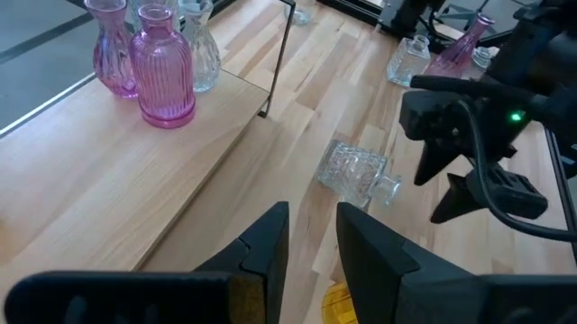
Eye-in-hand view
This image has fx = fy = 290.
(1) If the robot collected items in top-down order as shown in the photo, which of the yellow vase at [334, 304] or the ribbed pink vase at [159, 49] would be collected later?
Solution: the yellow vase
(2) Which way should the wrist shift in the image, left or right, to go from hovering above the yellow vase at [334, 304] to hovering above the ribbed pink vase at [159, 49]?
Solution: left
